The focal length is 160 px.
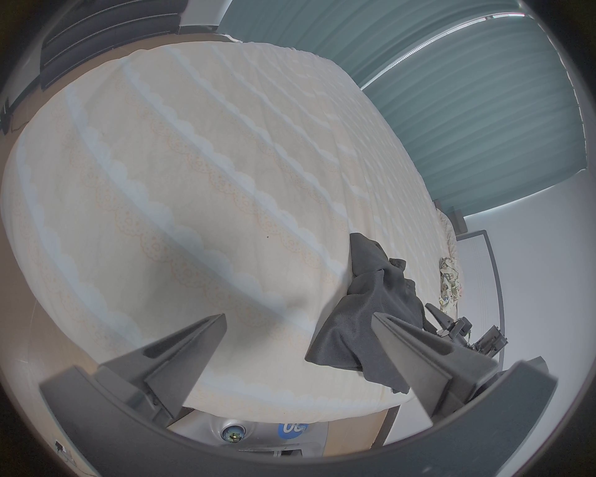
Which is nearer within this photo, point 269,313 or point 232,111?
point 269,313

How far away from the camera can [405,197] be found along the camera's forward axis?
0.505 metres

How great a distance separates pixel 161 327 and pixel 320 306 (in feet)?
0.469

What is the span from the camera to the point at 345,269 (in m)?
0.202

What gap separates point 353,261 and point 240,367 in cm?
17.7

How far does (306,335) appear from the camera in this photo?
0.143 m

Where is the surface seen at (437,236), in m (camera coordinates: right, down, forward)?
(0.914, -0.015, 0.847)

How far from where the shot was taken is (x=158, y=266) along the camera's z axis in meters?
0.088

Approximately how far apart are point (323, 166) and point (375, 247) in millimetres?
141

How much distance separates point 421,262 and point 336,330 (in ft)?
1.563

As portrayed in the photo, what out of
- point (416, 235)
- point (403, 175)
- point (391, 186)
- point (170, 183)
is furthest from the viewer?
point (403, 175)

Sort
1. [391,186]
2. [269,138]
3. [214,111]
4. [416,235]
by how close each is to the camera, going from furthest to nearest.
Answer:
[416,235], [391,186], [269,138], [214,111]

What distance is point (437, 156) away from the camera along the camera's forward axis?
1137mm

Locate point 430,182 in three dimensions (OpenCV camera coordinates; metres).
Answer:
(1.432, -0.606, 1.372)

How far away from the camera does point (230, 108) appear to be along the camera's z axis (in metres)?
0.156

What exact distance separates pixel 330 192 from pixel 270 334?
19.0 centimetres

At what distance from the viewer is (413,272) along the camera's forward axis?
1.224 feet

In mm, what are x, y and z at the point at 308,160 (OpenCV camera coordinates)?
(14, -111, 213)

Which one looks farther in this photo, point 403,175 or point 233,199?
point 403,175

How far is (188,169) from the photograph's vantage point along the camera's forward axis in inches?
4.56

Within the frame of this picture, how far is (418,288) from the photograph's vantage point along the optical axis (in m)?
0.386

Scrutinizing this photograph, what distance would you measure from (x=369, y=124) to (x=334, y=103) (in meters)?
0.235

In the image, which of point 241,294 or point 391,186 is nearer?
point 241,294
